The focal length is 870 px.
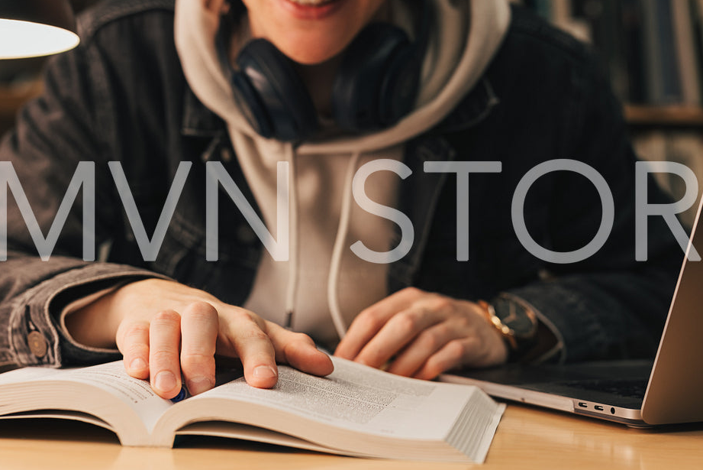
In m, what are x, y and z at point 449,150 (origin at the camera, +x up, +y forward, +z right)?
(0.12, 1.21, 0.14)

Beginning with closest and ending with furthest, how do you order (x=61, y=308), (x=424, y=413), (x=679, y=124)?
(x=424, y=413), (x=61, y=308), (x=679, y=124)

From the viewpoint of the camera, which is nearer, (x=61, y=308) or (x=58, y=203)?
(x=61, y=308)

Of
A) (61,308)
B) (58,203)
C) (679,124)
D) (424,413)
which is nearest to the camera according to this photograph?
(424,413)

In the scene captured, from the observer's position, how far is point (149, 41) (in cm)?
123

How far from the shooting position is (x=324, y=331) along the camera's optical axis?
115 centimetres

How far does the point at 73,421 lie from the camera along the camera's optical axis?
0.57m

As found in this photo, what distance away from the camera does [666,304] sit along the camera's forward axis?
105 cm

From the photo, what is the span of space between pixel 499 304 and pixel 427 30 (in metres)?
0.43

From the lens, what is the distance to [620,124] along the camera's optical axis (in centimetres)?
130

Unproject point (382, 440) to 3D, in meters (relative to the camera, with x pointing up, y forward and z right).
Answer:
(-0.11, 0.49, 0.02)

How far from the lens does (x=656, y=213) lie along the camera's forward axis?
1.23 meters

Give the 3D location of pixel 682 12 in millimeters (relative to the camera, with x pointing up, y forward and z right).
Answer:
(557, 2177, 828)

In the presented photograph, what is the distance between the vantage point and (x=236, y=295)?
45.9 inches

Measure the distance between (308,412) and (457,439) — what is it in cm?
9

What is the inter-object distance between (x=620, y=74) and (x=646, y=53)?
94mm

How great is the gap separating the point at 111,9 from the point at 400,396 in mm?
839

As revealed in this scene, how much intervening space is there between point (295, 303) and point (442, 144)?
0.98 ft

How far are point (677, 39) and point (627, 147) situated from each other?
104 centimetres

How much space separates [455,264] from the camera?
123 cm

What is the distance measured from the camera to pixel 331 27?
1.06 meters

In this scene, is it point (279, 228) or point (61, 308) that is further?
point (279, 228)

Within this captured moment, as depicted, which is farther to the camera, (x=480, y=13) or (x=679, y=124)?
(x=679, y=124)
